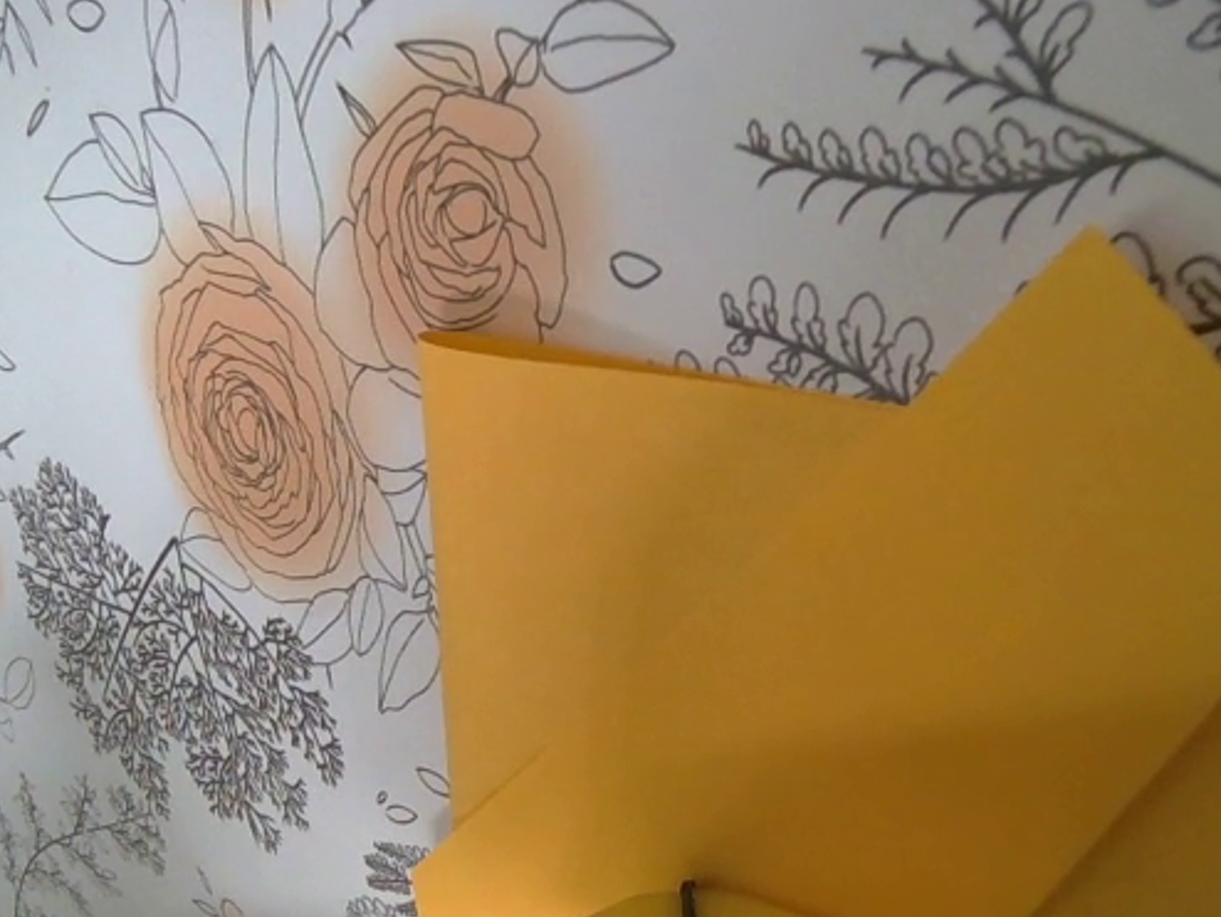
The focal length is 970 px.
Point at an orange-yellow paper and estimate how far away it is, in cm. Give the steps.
Pixel: (878, 737)
Edges: (726, 566), (1042, 900)
Apparent size = sqrt((1042 - 726)**2 + (900 - 566)**2) = 460 px
Actual size ~ 3.4 cm
Distance = focal length * actual size / apparent size = 970 * 3.4 / 460 = 7.2 cm
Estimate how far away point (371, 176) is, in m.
0.088
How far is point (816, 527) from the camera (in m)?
0.070
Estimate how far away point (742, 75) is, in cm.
6.6
